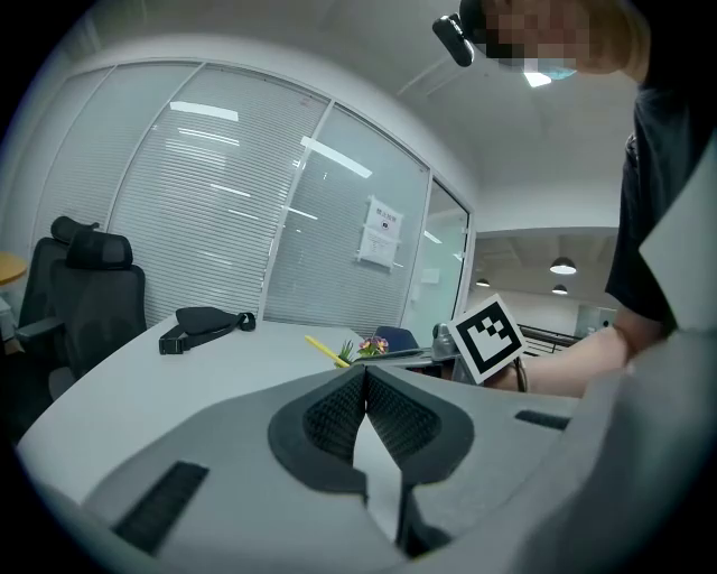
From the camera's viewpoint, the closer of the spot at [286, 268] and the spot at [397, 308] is the spot at [286, 268].
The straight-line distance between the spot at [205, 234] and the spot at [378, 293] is 1.15 metres.
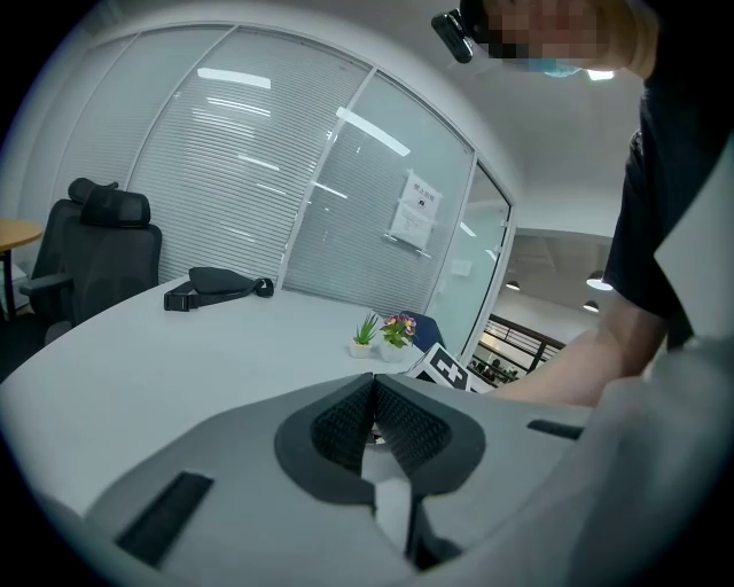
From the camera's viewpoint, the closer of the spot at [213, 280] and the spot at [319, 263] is the spot at [213, 280].
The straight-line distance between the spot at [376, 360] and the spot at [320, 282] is 0.61 metres.
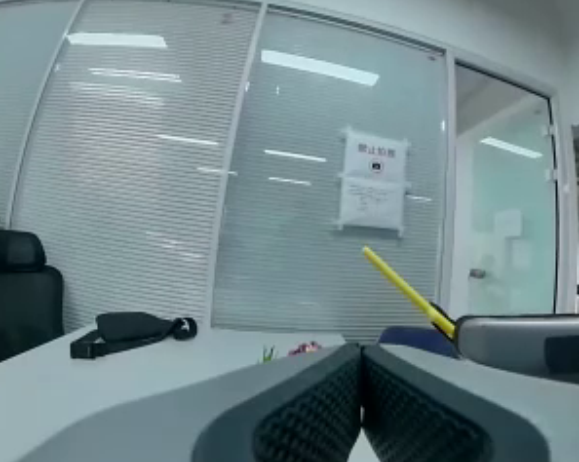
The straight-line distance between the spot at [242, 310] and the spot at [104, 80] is 1.29 metres.
